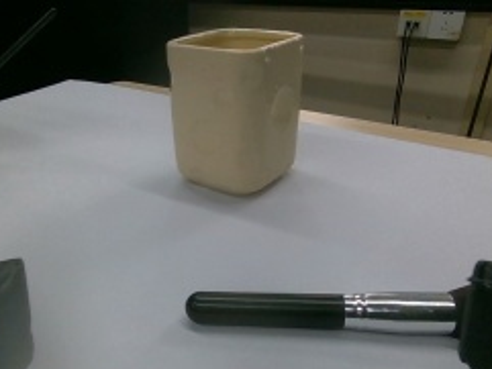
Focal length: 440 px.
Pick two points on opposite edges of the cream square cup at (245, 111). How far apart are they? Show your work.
Actual size: about 9.6 cm
Edges: (172, 111), (299, 111)
Size in the image = 299 - 172 = 127 px
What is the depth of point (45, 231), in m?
0.318
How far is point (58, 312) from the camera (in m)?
0.246
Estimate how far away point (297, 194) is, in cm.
34.7
